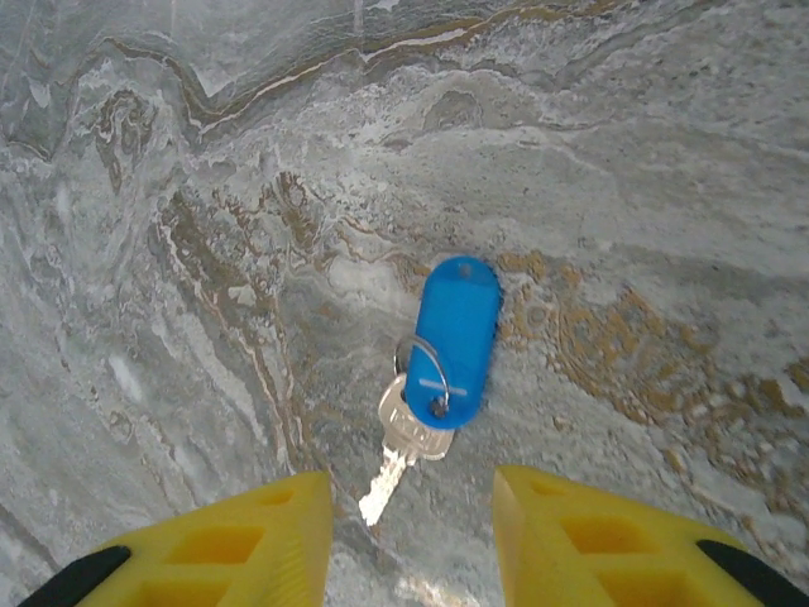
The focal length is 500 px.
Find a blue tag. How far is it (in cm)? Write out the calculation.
Pixel: (459, 310)
Edge pixels: (436, 427), (470, 256)
Size in pixels = sqrt((470 - 436)^2 + (427 - 256)^2) = 174 px
Actual size: about 4.9 cm
Depth = focal length * actual size / size in pixels = 500 * 4.9 / 174 = 14.1 cm
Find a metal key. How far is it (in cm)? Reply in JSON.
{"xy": [408, 441], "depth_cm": 14.9}
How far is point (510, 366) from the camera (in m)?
0.14
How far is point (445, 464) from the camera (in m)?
0.15
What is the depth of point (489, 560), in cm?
13.9
